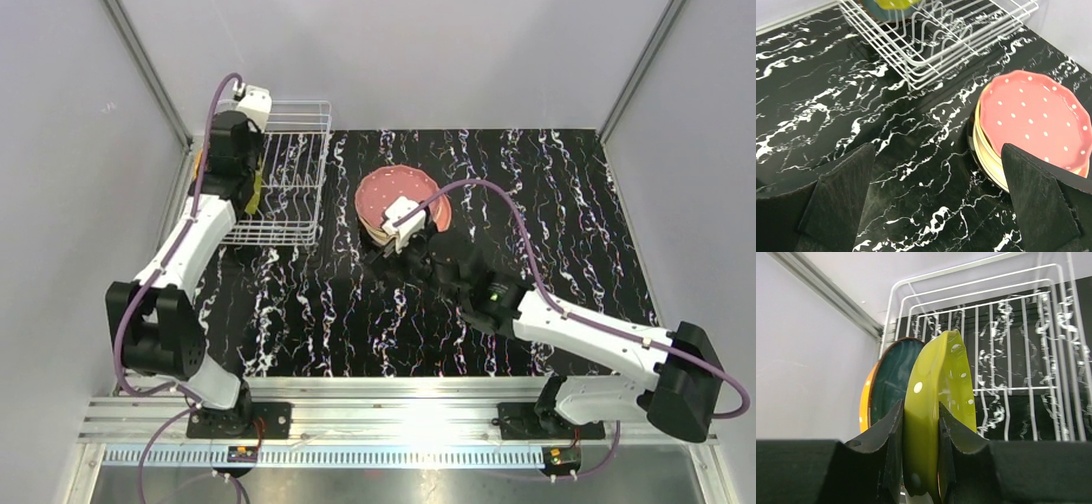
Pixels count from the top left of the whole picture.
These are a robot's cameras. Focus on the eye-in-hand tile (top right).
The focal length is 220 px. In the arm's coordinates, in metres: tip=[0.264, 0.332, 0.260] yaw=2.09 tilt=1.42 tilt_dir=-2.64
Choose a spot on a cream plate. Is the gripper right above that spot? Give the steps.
Cream plate: pixel (990, 158)
Going straight down, the gripper lands at: (921, 210)
Error right in the image ≈ 0.101 m
Error up in the image ≈ 0.066 m
Image right, in the arm's axes = (cos(yaw), sin(yaw)) = (cos(2.09), sin(2.09)) = (-0.496, 0.868)
Image up, in the arm's axes = (-sin(yaw), cos(yaw)) = (-0.868, -0.496)
Move = error right · image right + error up · image up = 0.101 · (-0.496, 0.868) + 0.066 · (-0.868, -0.496) = (-0.107, 0.055) m
New position = tip + move = (0.264, 0.332) + (-0.107, 0.055) = (0.157, 0.387) m
Distance to move = √((-0.107)² + 0.055²) = 0.120 m
Lined up (within 0.02 m)? 0.120 ≥ 0.02, so no
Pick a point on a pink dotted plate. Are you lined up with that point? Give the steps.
Pink dotted plate: pixel (1035, 117)
Going straight down, the gripper lands at: (921, 210)
Error right in the image ≈ 0.186 m
Error up in the image ≈ 0.139 m
Image right, in the arm's axes = (cos(yaw), sin(yaw)) = (cos(2.09), sin(2.09)) = (-0.496, 0.868)
Image up, in the arm's axes = (-sin(yaw), cos(yaw)) = (-0.868, -0.496)
Move = error right · image right + error up · image up = 0.186 · (-0.496, 0.868) + 0.139 · (-0.868, -0.496) = (-0.213, 0.093) m
New position = tip + move = (0.264, 0.332) + (-0.213, 0.093) = (0.051, 0.425) m
Distance to move = √((-0.213)² + 0.093²) = 0.232 m
Lined up (within 0.02 m)? 0.232 ≥ 0.02, so no
